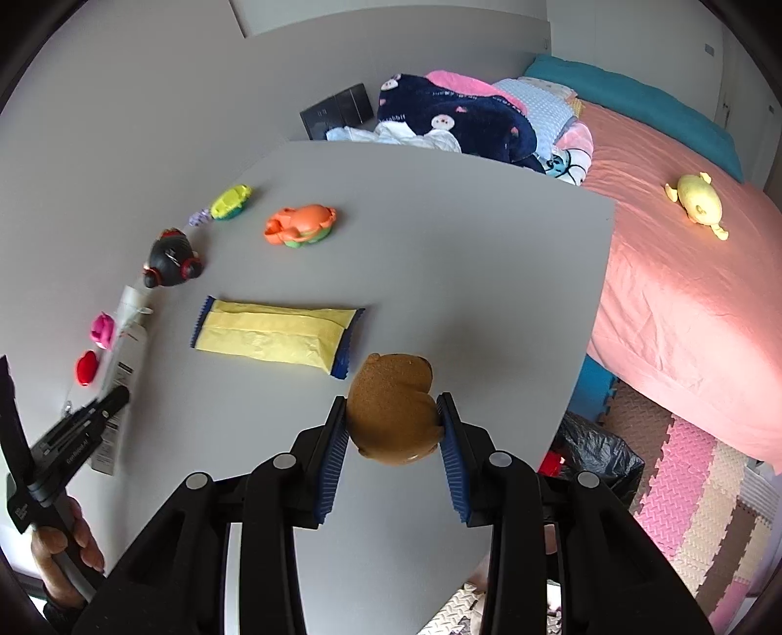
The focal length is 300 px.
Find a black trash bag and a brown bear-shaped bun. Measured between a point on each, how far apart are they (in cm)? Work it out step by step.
Black trash bag: pixel (587, 446), depth ≈ 56.5 cm
Brown bear-shaped bun: pixel (395, 426), depth ≈ 10.3 cm
Difference across the image ≈ 52.3 cm
Depth difference = 56.5 - 10.3 = 46.2 cm
Distance = √(difference across the image² + depth difference²) = √(52.3² + 46.2²) = 69.8 cm
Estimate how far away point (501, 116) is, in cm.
38.3
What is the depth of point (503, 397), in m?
0.155
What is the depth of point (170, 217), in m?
0.326
